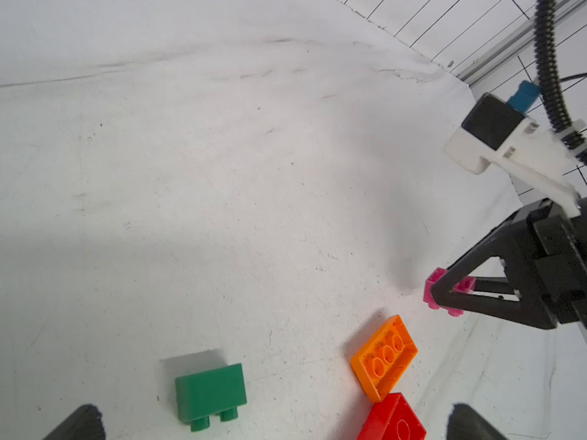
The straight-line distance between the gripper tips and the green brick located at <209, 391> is 0.082 metres.
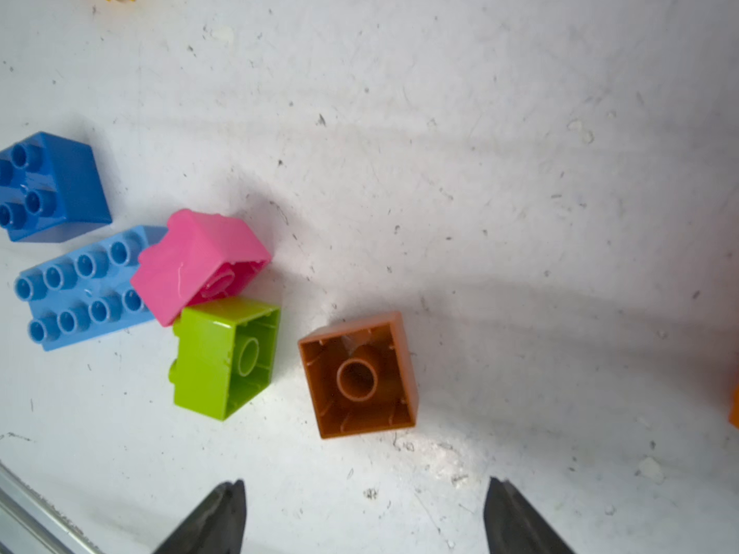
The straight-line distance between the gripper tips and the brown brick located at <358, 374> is 0.036 metres.
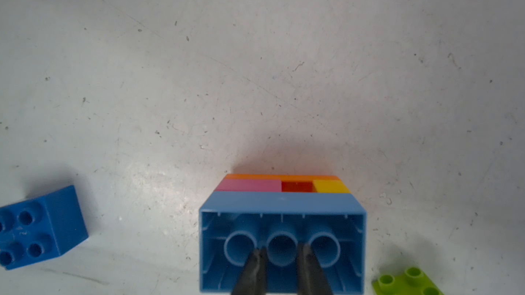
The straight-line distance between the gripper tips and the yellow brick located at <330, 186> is 0.044 metres.
